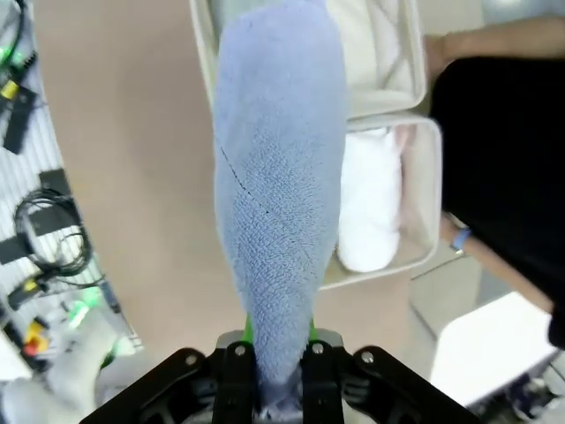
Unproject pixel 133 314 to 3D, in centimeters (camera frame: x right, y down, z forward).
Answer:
(-30.5, 19.3, 58.4)

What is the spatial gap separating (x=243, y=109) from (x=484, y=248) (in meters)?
0.61

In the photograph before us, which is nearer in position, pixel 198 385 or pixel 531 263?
pixel 198 385

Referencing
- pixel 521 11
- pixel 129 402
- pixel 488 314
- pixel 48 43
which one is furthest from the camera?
pixel 521 11

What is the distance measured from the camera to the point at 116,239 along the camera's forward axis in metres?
0.52

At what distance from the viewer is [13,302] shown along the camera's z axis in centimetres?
64.6

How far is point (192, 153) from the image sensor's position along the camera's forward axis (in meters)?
0.48

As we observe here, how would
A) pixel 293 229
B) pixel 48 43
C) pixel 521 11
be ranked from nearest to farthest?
1. pixel 293 229
2. pixel 48 43
3. pixel 521 11

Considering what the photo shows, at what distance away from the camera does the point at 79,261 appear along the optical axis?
0.67 metres

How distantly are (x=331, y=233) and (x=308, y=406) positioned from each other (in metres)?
0.07

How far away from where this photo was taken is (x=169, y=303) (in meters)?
0.59

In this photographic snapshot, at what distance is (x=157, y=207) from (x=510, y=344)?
3.997 feet

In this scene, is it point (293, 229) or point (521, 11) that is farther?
point (521, 11)

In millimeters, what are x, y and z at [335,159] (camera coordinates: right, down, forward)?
(24, -27, 139)

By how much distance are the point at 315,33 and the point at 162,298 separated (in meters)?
0.56

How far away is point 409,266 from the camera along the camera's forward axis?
460 millimetres

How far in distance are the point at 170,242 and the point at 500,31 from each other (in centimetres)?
67.5

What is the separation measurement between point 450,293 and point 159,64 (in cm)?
207.1

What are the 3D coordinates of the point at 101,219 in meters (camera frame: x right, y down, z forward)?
(-0.321, 0.001, 0.502)

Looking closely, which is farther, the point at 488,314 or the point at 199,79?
the point at 488,314

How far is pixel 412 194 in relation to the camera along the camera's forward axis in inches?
18.47

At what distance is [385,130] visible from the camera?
377mm

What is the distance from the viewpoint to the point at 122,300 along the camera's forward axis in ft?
1.87
